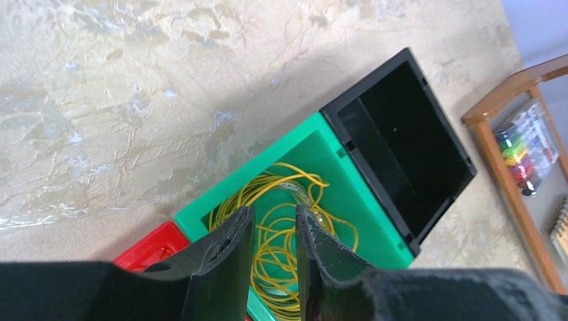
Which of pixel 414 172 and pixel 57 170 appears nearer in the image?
pixel 57 170

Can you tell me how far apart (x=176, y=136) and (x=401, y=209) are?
0.812 ft

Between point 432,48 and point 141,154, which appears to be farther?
point 432,48

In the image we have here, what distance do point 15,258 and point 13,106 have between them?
102 millimetres

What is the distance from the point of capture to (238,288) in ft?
0.320

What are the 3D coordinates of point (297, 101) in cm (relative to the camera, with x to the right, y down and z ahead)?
(1.4, -6.0, 29.7)

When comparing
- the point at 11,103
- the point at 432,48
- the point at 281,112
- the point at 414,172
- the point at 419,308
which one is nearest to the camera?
the point at 419,308

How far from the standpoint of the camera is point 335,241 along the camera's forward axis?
0.094 metres

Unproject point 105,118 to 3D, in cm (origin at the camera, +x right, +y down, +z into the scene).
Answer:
(-13.5, -3.2, 22.3)

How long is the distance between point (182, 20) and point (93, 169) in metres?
0.146

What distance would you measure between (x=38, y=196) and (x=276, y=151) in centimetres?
16.5

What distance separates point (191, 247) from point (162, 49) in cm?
21.2

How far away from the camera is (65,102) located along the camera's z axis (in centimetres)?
21.3

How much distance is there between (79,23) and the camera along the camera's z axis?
22.4 centimetres

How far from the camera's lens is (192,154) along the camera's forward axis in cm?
24.6

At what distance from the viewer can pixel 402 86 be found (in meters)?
0.279

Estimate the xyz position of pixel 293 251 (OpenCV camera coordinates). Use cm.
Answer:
(0.8, 8.2, 26.2)

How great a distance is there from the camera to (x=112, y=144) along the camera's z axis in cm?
22.2

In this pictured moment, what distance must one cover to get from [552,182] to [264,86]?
19.88 inches

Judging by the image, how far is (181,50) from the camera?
254 millimetres

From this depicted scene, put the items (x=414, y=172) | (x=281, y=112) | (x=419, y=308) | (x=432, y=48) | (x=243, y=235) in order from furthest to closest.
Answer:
(x=432, y=48) → (x=414, y=172) → (x=281, y=112) → (x=243, y=235) → (x=419, y=308)

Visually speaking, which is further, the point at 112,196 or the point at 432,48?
the point at 432,48

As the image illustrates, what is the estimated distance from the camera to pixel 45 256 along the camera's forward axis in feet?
0.645
